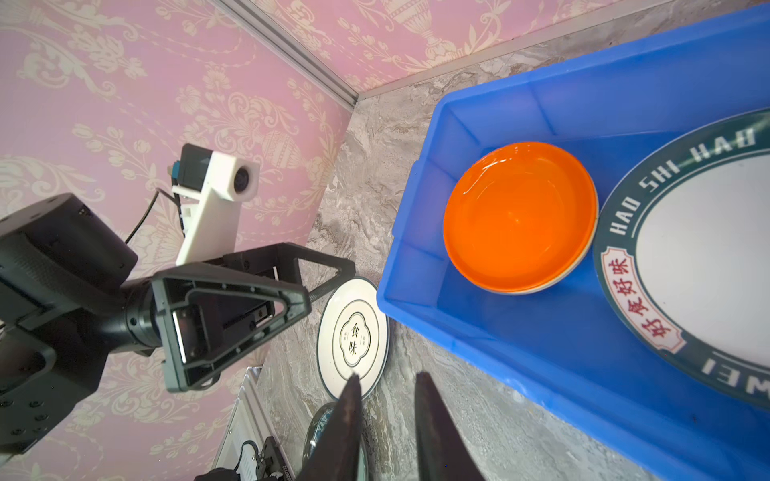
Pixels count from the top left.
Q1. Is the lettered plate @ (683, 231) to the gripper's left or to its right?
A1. right

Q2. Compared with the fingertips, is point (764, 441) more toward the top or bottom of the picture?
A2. bottom

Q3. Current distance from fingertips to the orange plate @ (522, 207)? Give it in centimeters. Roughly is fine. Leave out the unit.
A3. 25

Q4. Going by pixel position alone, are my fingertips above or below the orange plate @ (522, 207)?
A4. below

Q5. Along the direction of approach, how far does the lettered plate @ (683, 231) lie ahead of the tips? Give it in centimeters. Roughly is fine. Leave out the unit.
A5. 12

